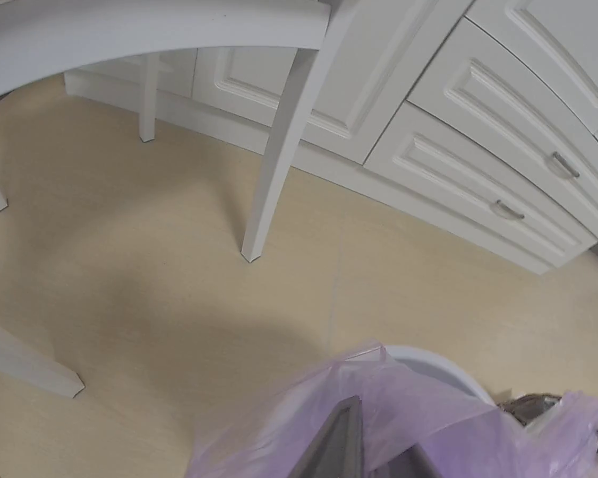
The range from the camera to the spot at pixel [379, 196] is 26.2 inches.
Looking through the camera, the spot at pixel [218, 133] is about 24.7 inches away.
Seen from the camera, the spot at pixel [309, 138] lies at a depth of 22.9 inches.
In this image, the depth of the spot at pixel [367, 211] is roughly 25.6 inches.
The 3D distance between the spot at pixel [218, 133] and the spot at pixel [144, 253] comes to 13.1 inches.
